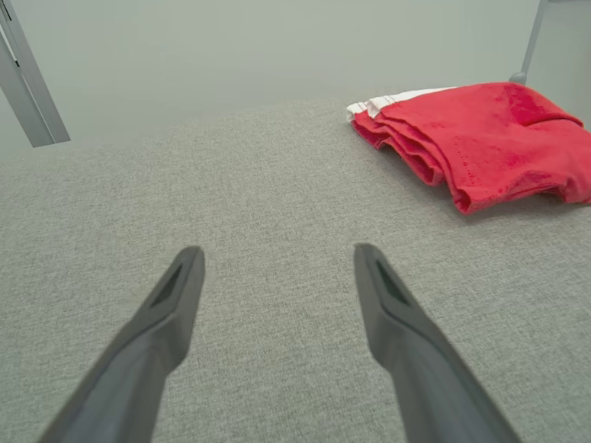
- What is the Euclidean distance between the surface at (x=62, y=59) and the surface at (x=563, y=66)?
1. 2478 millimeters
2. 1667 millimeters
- 1
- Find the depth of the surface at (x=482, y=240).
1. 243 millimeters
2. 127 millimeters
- 1
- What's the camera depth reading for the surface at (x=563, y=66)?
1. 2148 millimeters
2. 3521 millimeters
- 1
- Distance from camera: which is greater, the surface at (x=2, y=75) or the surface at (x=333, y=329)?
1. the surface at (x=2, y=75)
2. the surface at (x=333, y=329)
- 1
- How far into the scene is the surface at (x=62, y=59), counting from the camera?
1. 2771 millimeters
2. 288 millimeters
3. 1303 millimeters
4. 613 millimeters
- 4
